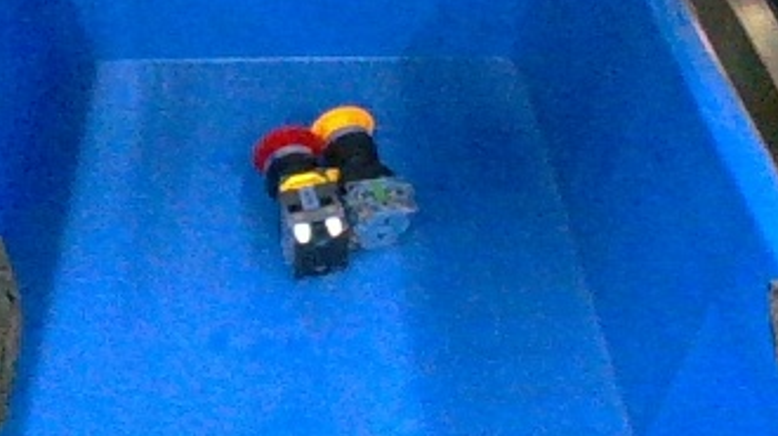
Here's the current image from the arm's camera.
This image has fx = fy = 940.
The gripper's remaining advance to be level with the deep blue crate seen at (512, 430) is 8.5 inches.
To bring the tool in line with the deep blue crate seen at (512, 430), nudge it right.
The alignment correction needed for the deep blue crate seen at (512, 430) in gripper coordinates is 3.1 inches to the right and 10.9 inches down.
